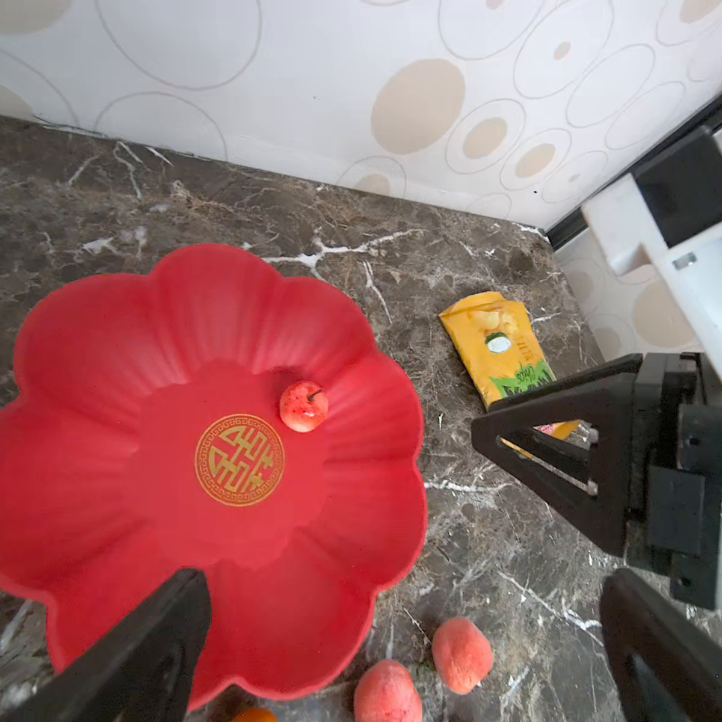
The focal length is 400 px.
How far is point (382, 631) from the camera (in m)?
0.29
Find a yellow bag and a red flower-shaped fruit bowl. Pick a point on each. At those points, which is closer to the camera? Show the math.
Yellow bag: pixel (487, 322), depth ≈ 48.3 cm
Red flower-shaped fruit bowl: pixel (142, 470), depth ≈ 24.4 cm
Compare the depths: 24.4 < 48.3
Closer: red flower-shaped fruit bowl
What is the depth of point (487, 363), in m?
0.45
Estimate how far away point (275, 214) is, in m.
0.38
